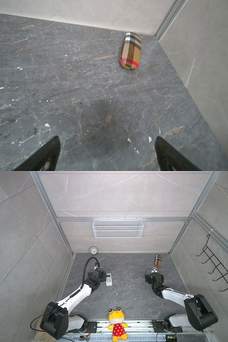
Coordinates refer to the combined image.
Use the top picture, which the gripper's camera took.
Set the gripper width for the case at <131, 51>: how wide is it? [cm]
about 6.3 centimeters

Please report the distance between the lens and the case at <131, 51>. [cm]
about 29.1 centimeters

